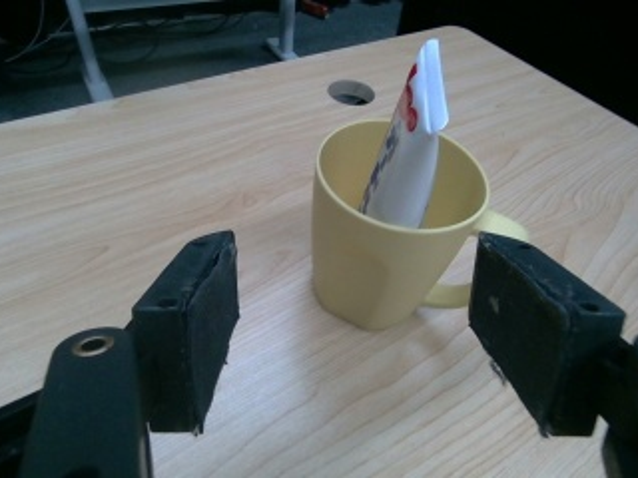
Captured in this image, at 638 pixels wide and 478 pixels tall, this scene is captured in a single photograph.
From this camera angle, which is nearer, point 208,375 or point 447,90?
point 208,375

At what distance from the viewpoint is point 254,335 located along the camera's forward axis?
25.9 cm

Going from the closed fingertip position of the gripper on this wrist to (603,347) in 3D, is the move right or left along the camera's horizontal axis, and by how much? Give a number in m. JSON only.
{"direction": "right", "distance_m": 0.037}

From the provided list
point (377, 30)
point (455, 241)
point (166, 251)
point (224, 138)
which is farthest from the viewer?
point (377, 30)

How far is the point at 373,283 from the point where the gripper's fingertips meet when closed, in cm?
11.5

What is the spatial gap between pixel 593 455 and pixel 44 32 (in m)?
2.020

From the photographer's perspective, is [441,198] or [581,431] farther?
[441,198]

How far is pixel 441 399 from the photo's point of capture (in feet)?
0.807

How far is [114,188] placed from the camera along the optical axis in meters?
0.326

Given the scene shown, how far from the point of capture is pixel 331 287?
250 mm

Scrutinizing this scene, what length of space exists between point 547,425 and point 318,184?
15.5 centimetres

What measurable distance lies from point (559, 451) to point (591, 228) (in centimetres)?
19.5

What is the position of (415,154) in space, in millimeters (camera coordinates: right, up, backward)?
(35, 31, -158)

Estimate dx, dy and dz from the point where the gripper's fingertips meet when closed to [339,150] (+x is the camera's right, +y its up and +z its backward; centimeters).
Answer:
(0.4, 5.7, -12.9)

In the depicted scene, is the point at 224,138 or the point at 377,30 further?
the point at 377,30

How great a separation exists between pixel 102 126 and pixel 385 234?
299 mm

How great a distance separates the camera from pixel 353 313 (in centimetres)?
25.8

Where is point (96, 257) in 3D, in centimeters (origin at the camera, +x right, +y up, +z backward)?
(-14.7, -1.3, -28.2)

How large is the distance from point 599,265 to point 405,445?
0.212m

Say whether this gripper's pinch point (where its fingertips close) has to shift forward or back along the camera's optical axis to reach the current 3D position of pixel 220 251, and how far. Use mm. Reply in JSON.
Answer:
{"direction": "back", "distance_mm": 25}

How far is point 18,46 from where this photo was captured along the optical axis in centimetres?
159.2

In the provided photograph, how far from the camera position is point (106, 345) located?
0.065m

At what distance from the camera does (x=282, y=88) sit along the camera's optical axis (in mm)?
442

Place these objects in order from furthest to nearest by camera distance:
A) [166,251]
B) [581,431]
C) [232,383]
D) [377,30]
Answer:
[377,30] → [166,251] → [232,383] → [581,431]

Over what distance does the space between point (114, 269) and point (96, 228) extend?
1.63 inches

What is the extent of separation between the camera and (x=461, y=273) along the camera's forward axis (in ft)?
1.012

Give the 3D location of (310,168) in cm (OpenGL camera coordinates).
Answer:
(-0.8, 5.9, -36.5)
